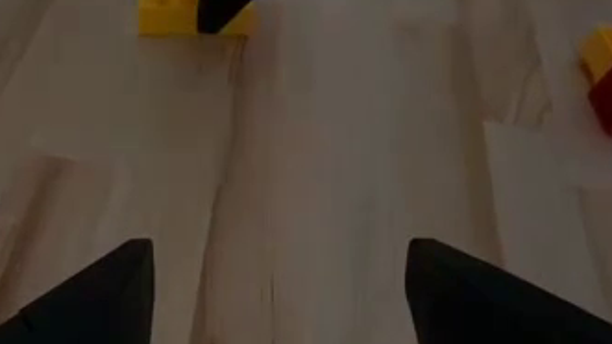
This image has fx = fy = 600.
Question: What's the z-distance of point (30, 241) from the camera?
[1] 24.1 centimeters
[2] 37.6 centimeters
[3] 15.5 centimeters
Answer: 1

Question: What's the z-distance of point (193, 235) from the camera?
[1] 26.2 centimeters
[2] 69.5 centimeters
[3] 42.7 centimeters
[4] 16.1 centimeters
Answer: 1

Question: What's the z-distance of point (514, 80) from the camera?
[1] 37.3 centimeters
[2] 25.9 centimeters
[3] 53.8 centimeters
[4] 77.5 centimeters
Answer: 1

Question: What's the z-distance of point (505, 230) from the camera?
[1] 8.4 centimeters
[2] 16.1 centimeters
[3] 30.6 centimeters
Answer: 3

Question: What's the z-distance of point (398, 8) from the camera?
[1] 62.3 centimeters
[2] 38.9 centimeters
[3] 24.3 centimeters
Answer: 2

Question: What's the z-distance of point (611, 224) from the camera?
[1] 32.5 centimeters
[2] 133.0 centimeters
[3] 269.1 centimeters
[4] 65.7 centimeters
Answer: 1

